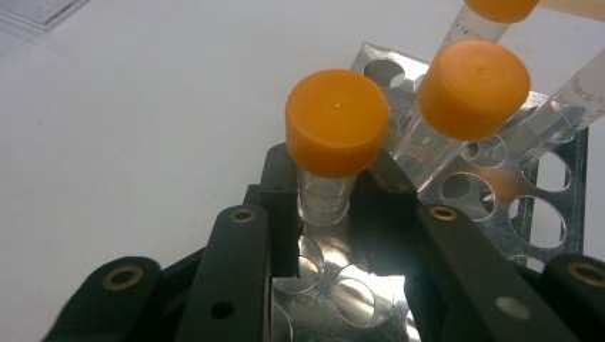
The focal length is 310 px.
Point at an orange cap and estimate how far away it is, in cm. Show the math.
Location: (337, 106)
Endpoints: (286, 123), (387, 123)
Span in pixels = 387 - 286 = 101 px
True span ≈ 2.0 cm
Distance = focal length × true span / span in pixels = 310 × 2.0 / 101 = 6.1 cm
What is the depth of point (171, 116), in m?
0.22
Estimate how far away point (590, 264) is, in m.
0.06
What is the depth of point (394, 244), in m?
0.08
